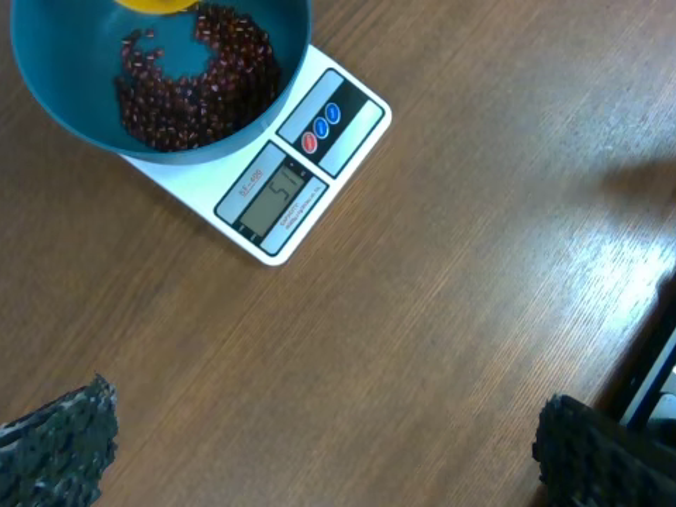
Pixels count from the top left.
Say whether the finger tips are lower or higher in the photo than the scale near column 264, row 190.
Lower

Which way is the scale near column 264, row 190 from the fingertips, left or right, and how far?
Left: 5.1 cm

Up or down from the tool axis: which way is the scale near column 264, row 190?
Down

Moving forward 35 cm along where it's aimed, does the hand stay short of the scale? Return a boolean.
False

